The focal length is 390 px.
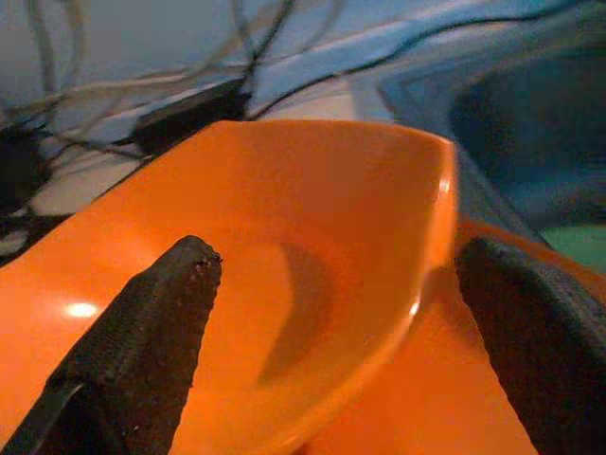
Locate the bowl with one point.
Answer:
(312,237)

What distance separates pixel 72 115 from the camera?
1.536 ft

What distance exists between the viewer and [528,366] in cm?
7.2

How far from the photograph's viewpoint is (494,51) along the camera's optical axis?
0.394 m

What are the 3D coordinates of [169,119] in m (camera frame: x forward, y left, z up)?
(0.422, 0.154, 0.123)

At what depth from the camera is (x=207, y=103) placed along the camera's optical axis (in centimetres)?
41.8

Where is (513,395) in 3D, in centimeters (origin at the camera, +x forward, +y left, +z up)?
(7.8, -4.3, -3.4)

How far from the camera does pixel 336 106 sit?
1.290ft

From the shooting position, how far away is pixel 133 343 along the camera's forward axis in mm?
61

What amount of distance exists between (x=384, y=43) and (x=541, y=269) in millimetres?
423

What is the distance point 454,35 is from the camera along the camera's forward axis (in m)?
0.423

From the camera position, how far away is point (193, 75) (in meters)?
0.440

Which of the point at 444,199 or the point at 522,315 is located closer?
the point at 522,315

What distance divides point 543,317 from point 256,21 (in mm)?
418

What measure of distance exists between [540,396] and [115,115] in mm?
520

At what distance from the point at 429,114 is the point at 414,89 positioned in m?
0.054

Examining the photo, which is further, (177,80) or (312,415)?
(177,80)
